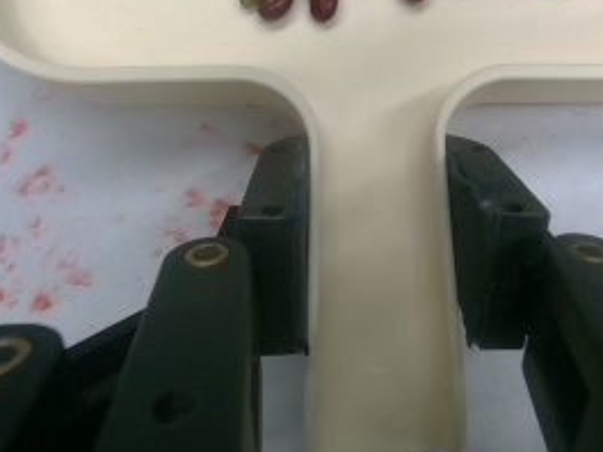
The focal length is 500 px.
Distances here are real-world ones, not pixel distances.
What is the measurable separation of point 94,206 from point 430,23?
0.09 m

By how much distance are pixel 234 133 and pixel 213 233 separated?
0.077 ft

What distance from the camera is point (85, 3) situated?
0.356 feet

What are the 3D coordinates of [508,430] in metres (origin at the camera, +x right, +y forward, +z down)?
(0.043, 0.101, 0.043)

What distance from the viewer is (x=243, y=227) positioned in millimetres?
64

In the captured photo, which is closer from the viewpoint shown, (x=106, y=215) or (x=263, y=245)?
(x=263, y=245)

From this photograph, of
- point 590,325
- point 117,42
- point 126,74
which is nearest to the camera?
point 590,325

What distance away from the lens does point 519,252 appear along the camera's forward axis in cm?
6.3

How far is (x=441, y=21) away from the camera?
102mm

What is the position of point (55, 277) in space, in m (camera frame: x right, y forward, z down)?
(-0.054, 0.115, 0.011)

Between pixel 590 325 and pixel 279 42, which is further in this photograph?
pixel 279 42

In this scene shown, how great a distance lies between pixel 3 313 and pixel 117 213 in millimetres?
32

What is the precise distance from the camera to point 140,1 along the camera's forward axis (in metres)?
0.11

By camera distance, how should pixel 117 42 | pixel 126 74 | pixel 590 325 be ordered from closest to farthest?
pixel 590 325 → pixel 126 74 → pixel 117 42

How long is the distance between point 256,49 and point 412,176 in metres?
0.04

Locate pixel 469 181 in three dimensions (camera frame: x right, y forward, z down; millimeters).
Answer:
(25, 71, -7)

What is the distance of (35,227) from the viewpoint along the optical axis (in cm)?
11.7

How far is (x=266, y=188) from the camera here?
0.07 meters

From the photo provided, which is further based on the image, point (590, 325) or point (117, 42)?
point (117, 42)

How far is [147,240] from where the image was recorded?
0.374 feet

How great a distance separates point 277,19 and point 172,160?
0.04m

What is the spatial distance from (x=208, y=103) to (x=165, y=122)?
0.60 inches

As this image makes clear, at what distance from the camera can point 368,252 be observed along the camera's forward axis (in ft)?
0.32
